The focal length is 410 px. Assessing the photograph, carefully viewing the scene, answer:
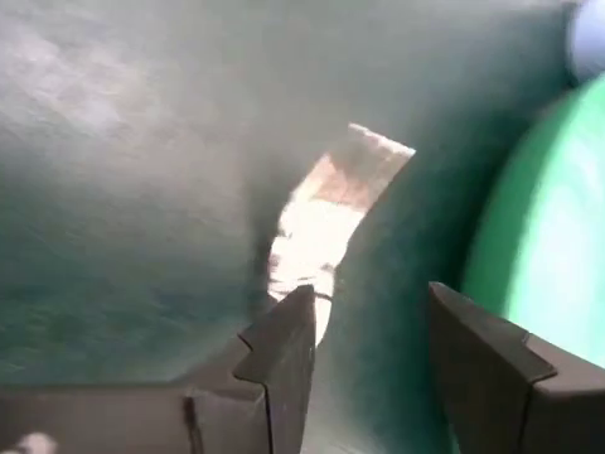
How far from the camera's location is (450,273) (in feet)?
0.561

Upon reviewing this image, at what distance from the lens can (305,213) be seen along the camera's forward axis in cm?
12.6

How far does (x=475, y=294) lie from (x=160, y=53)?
118 mm

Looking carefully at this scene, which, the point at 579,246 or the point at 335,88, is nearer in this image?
the point at 335,88

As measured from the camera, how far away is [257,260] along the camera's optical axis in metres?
0.118

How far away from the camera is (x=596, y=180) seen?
240 mm

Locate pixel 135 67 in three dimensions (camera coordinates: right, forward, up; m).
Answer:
(-0.038, 0.096, 0.036)

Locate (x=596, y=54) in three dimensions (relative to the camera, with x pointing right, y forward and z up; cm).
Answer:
(16.1, 21.1, 9.4)

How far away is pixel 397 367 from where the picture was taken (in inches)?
6.22

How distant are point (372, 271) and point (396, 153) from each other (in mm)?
44

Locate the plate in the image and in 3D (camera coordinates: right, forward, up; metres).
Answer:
(567,216), at (0.156, 0.228, 0.006)

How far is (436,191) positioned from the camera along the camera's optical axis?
16.2cm

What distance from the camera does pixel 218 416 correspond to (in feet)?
0.136

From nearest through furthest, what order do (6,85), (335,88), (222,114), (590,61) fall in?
(6,85) < (222,114) < (335,88) < (590,61)

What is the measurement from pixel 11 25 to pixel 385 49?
0.346 feet

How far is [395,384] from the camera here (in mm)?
158

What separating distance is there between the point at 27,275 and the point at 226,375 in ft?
0.178

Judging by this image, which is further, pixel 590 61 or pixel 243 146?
pixel 590 61
